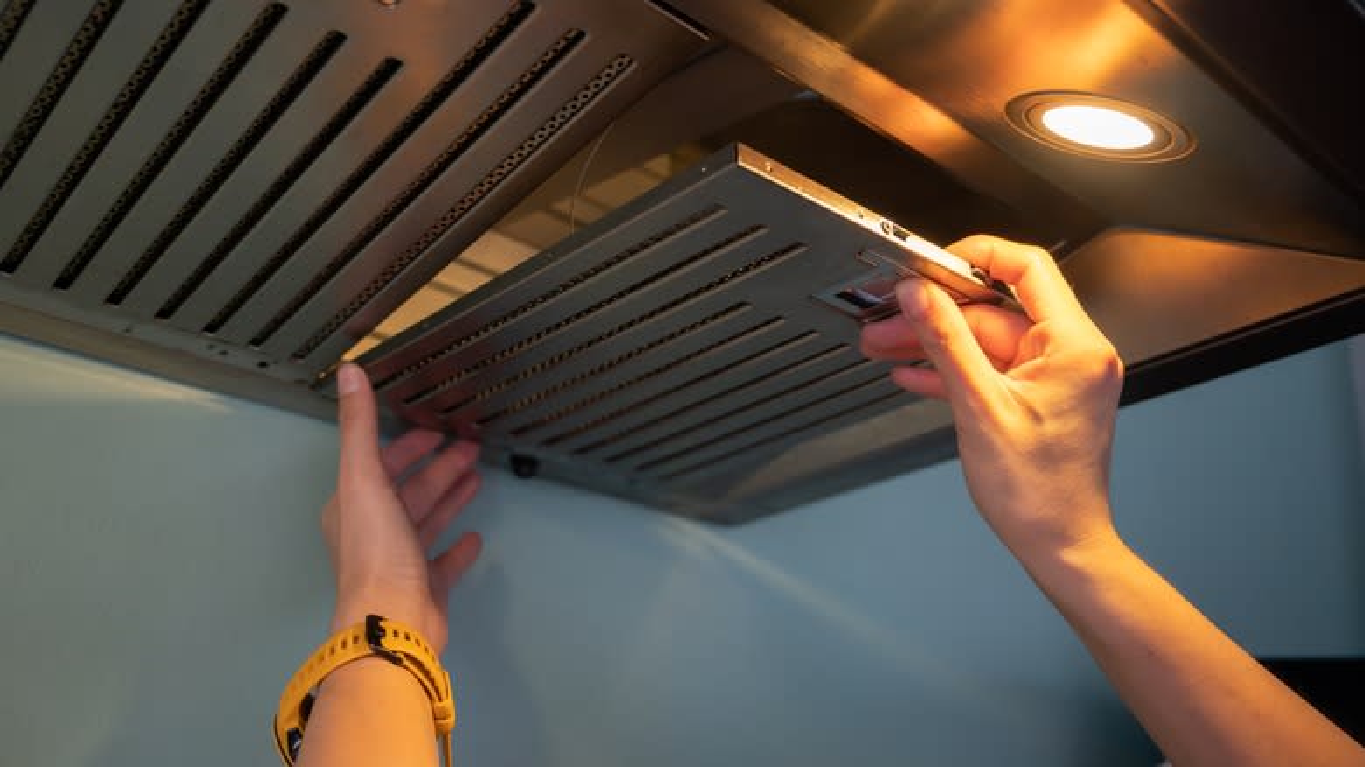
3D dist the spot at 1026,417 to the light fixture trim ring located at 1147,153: 4.5 inches
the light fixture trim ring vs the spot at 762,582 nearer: the light fixture trim ring
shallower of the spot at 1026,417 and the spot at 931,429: the spot at 1026,417
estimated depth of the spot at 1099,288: 34.5 inches
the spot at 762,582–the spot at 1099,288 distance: 14.0 inches
